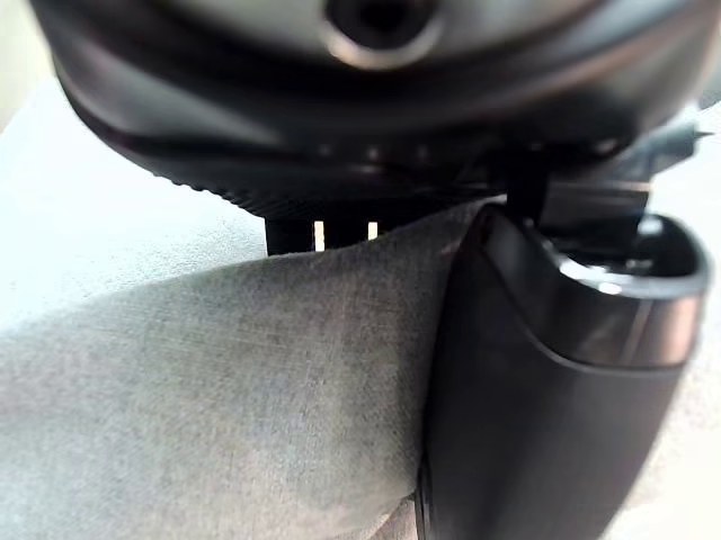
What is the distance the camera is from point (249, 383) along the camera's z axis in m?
0.074

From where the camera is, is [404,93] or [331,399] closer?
[404,93]

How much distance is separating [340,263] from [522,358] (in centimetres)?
4.2

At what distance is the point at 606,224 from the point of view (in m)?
0.050

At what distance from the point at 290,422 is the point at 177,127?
5.9 centimetres

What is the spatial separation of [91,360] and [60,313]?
0.015m

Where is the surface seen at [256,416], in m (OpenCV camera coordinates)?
(-0.026, 0.028, 0.073)

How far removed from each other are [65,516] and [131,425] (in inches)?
0.98

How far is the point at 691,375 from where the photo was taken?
11.1cm

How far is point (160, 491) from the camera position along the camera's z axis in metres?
0.073

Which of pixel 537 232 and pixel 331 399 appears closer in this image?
pixel 537 232

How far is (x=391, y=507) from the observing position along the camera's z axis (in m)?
0.077

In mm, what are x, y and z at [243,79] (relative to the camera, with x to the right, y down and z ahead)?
(-16, -26, 42)

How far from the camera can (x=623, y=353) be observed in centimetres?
4.4

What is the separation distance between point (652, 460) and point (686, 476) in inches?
0.50

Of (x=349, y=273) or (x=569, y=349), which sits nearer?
(x=569, y=349)

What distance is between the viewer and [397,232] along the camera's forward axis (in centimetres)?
7.5

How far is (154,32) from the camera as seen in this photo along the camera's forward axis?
0.038 metres

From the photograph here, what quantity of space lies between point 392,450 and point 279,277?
46 mm

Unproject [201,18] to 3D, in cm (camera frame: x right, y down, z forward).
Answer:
(-1.9, -3.0, 3.7)

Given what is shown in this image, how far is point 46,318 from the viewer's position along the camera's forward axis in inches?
3.17
